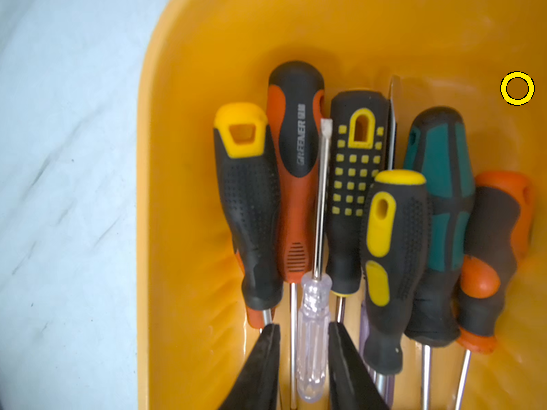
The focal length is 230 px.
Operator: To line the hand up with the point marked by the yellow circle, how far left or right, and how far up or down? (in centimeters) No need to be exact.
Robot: 9 centimeters to the right, then 9 centimeters up
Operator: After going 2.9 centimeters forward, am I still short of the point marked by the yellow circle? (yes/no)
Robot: Yes
